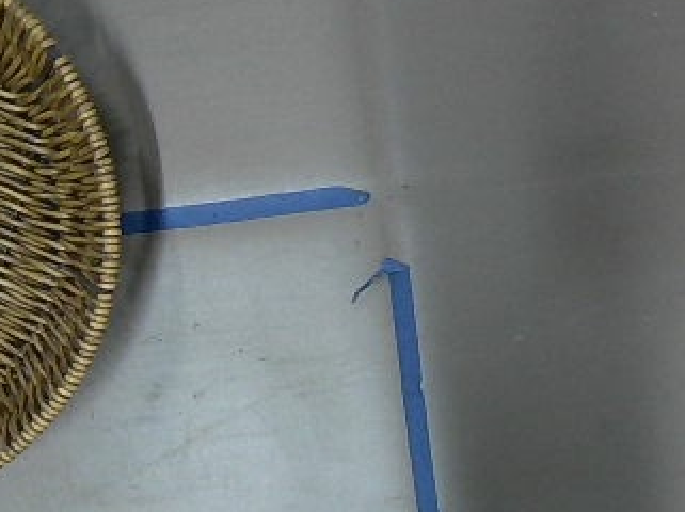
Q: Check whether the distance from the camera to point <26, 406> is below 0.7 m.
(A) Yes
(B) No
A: A
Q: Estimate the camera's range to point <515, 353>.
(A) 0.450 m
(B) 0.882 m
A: A
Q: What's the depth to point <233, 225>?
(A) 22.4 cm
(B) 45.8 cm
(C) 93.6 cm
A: B
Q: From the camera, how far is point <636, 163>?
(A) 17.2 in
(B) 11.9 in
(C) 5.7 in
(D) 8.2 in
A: A
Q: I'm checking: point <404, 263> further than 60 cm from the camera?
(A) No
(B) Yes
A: A
